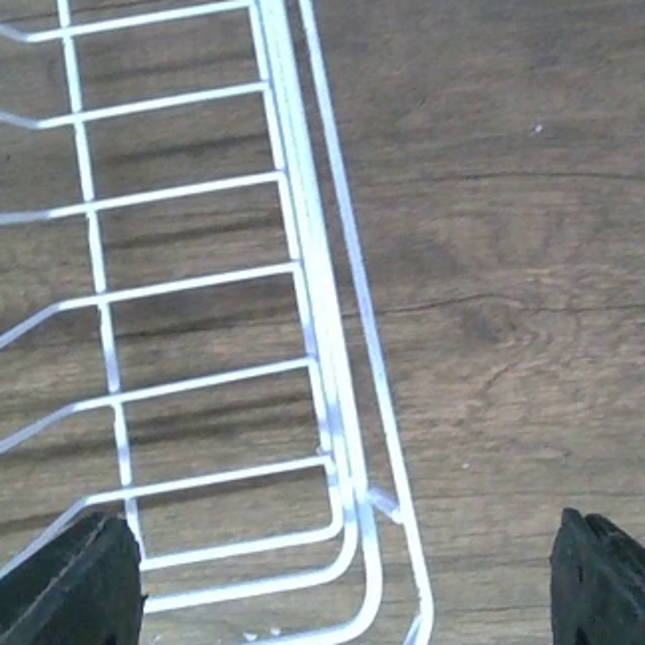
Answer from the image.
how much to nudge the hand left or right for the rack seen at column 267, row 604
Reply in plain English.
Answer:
The left-right offset of the rack with respect to the end effector is 2.4 cm left.
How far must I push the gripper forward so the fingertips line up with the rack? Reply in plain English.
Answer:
Along where the gripper points, the separation between its tips and the rack is 11.0 cm.
